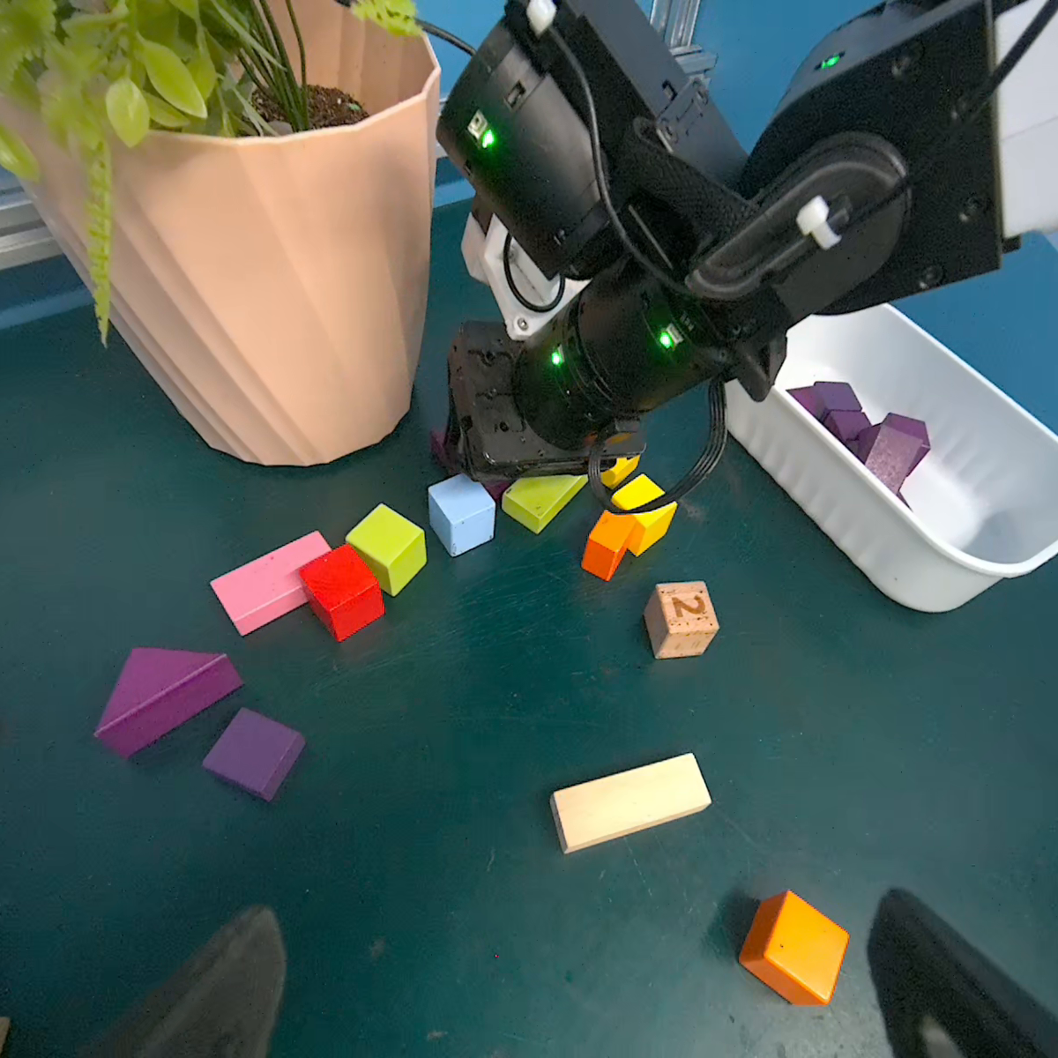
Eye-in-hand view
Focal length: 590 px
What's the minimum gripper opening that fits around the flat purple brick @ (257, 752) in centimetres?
3.4 centimetres.

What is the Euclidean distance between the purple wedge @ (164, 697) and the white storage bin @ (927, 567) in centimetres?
40.4 centimetres.

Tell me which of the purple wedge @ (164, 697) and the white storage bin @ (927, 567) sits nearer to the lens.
The purple wedge.

